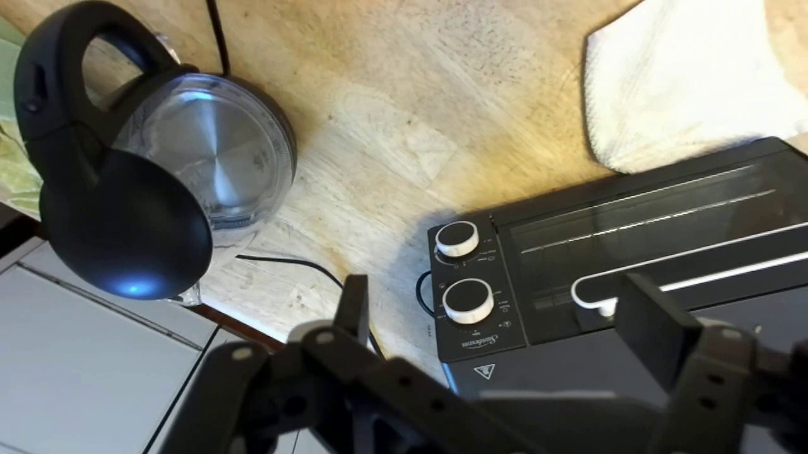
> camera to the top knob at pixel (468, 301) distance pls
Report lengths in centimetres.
The depth of the top knob at pixel (468, 301) is 40.9 centimetres.
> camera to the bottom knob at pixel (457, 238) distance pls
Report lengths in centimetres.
The depth of the bottom knob at pixel (457, 238) is 47.6 centimetres.
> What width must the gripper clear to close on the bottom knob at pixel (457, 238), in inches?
To grasp the bottom knob at pixel (457, 238), the gripper must open about 1.8 inches.
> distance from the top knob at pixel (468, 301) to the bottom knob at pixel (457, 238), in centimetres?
The 3D distance between the top knob at pixel (468, 301) and the bottom knob at pixel (457, 238) comes to 8.7 centimetres.
